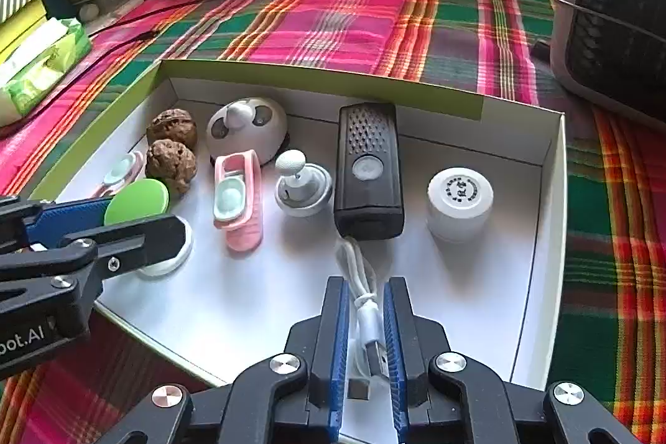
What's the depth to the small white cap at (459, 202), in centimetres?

14.6 cm

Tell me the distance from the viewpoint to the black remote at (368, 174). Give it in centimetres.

15.3 cm

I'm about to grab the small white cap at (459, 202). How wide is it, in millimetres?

26 mm

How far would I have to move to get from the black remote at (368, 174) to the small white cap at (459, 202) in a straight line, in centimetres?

3.8 cm

